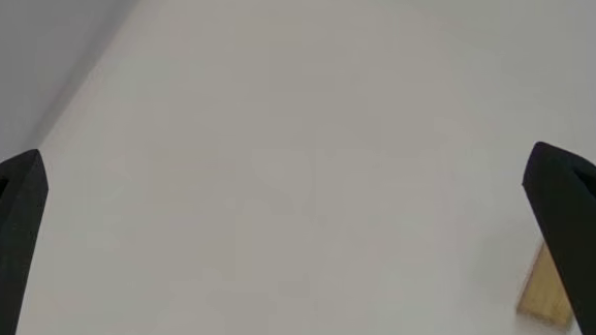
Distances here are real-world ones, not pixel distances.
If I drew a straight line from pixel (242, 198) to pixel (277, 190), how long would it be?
1.1 in
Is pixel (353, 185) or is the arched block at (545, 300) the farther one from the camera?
pixel (353, 185)
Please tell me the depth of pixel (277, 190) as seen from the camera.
20.1 in
